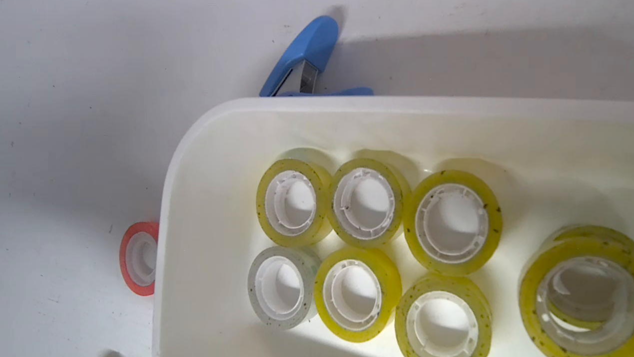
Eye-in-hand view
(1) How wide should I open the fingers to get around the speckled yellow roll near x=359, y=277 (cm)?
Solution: Approximately 4.8 cm.
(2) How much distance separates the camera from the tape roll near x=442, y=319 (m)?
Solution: Its depth is about 0.187 m.
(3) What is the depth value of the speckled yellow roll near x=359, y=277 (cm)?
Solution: 20.2 cm, roughly.
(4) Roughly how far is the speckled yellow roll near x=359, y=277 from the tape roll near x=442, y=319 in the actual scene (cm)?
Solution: That's roughly 5.3 cm.
